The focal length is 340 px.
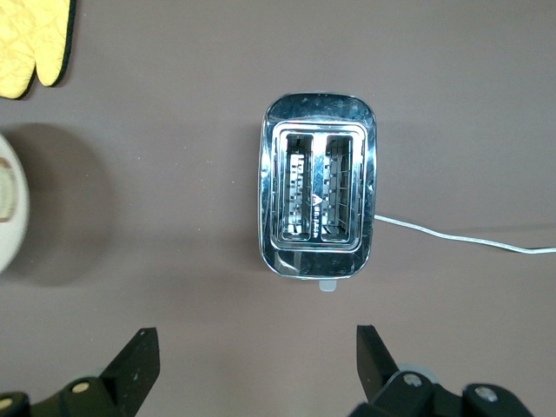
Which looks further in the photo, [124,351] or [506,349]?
[506,349]

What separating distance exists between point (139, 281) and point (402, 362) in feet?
1.738

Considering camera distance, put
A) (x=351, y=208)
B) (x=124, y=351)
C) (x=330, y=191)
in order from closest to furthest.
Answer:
(x=124, y=351) → (x=351, y=208) → (x=330, y=191)

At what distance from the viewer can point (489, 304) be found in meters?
0.629

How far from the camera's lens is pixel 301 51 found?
23.70 inches

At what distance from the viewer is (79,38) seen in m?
0.610

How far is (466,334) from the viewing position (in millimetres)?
635

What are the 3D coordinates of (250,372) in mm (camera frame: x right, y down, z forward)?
(-57, 317, 652)

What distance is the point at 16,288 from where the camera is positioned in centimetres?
64.9

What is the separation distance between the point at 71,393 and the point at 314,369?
2.029 ft

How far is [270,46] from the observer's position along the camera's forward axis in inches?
23.73

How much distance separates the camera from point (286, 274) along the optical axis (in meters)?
0.451

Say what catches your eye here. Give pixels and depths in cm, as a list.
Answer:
- toaster (317, 187): 44.1 cm

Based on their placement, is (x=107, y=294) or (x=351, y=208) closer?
(x=351, y=208)

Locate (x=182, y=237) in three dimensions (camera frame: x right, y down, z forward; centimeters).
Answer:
(-18.5, 5.2, 63.4)

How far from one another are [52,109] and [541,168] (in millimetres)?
908

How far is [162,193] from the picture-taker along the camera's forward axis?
62.8 cm

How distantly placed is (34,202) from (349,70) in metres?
0.641
